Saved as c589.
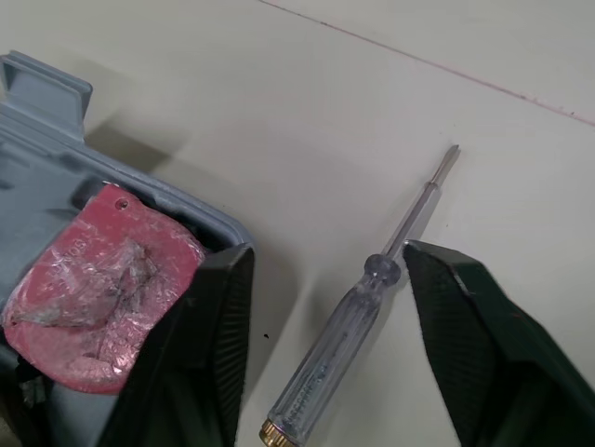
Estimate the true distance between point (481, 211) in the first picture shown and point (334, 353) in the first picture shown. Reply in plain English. Straight-line distance, point (481, 211) in the first picture shown to point (334, 353) in the first picture shown: 3.0 inches.
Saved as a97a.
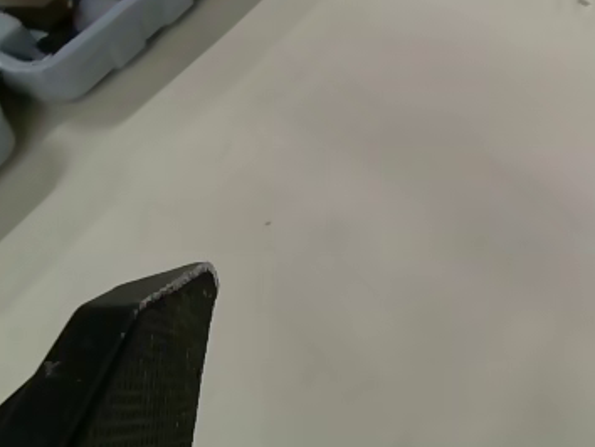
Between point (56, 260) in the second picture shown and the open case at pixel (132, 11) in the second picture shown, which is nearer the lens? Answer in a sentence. Comparing how far the open case at pixel (132, 11) in the second picture shown and point (56, 260) in the second picture shown are from the camera, the nearer is point (56, 260) in the second picture shown.
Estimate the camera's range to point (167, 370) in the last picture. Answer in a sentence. From where the picture was taken, point (167, 370) in the last picture is about 3.2 inches away.
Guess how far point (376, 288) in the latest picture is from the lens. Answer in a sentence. From where the picture was taken, point (376, 288) in the latest picture is about 6.6 inches away.
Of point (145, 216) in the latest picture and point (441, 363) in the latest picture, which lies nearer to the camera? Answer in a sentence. Between point (145, 216) in the latest picture and point (441, 363) in the latest picture, the one more in the foreground is point (441, 363) in the latest picture.
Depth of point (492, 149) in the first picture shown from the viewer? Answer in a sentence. Point (492, 149) in the first picture shown sits 5.9 inches from the camera.
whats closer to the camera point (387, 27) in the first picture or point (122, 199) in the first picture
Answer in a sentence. Looking at point (387, 27) in the first picture and point (122, 199) in the first picture, what sits nearer the lens is point (122, 199) in the first picture.
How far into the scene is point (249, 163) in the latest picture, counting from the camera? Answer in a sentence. Relative to the camera, point (249, 163) in the latest picture sits at a depth of 7.9 inches.
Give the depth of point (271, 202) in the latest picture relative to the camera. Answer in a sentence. The camera is separated from point (271, 202) in the latest picture by 7.5 inches.
